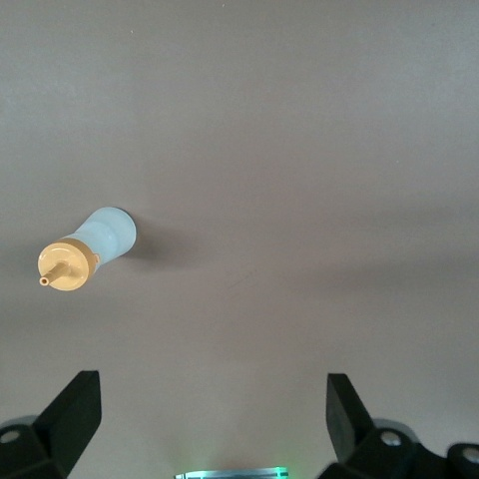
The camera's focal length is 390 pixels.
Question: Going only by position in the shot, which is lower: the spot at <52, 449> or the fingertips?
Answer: The spot at <52, 449>.

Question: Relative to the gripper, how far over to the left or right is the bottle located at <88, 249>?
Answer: 5.8 inches left.

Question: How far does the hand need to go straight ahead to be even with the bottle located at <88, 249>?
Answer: 9.6 inches.

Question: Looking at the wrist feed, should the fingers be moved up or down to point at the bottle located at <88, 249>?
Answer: Up.

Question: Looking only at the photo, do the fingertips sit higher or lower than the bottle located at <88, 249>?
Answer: Lower.

